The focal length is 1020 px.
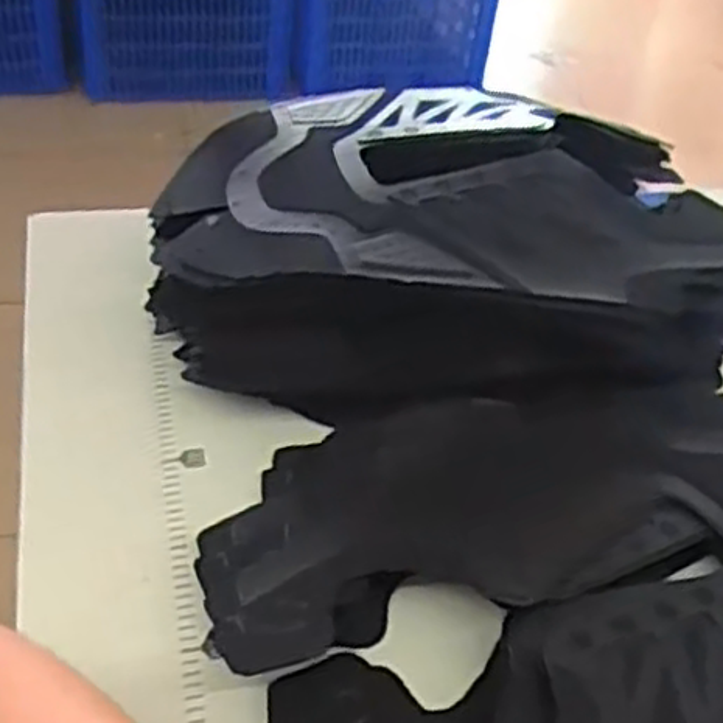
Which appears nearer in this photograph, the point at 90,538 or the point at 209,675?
the point at 209,675

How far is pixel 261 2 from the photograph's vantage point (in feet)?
7.808

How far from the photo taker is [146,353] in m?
0.521

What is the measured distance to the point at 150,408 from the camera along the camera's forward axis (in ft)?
1.618

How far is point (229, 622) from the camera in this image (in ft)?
1.281

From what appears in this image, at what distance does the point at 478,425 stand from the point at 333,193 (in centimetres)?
13.3

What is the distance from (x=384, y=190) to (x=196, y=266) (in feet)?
0.326

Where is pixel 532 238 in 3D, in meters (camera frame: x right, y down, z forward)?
(0.084, -0.060, 0.499)

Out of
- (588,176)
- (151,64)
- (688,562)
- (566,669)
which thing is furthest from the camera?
(151,64)

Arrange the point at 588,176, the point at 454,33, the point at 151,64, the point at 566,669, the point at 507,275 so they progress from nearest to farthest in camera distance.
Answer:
the point at 566,669 < the point at 507,275 < the point at 588,176 < the point at 151,64 < the point at 454,33

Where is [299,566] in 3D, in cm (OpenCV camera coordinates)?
(-2.5, 8.2, 41.0)

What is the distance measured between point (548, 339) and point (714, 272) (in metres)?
0.108

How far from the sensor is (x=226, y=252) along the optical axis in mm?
486

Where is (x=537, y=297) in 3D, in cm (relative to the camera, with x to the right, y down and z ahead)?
(8.1, -3.0, 47.2)

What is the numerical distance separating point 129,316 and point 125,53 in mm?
1968

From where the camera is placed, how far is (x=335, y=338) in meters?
0.469

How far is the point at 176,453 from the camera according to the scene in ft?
1.544

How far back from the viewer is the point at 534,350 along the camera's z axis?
19.03 inches

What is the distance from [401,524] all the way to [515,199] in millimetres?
179

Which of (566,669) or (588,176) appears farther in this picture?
(588,176)

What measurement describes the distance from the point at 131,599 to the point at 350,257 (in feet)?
0.576

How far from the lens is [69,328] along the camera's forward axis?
1.770ft

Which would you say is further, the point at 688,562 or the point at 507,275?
the point at 507,275
